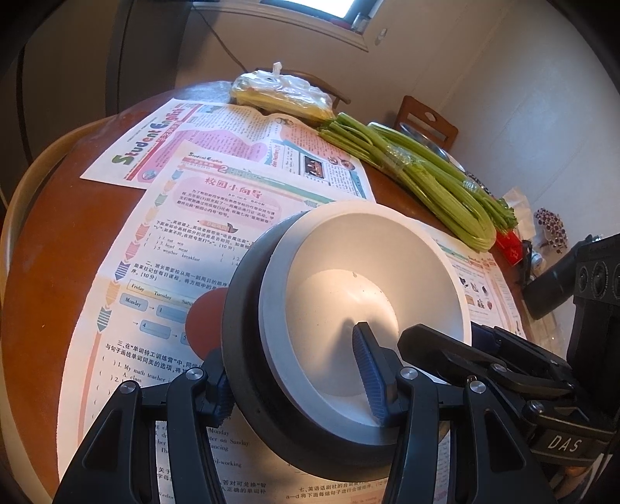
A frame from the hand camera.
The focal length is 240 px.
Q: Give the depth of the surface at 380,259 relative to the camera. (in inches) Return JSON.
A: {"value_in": 5.2}
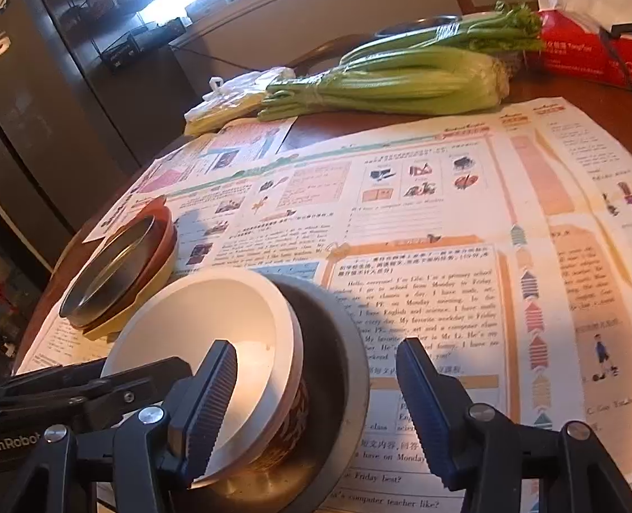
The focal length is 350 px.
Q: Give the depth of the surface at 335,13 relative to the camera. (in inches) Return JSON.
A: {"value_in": 44.0}
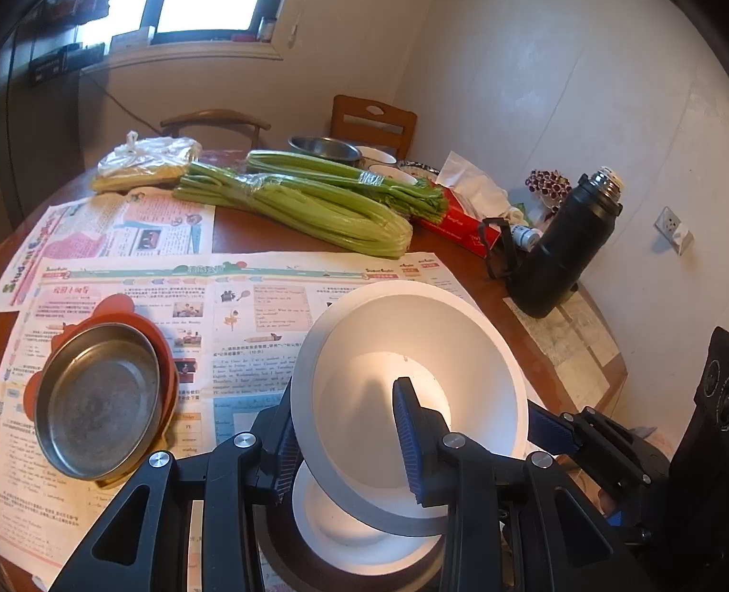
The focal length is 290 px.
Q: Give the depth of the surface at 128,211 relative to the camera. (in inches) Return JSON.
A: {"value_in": 13.2}
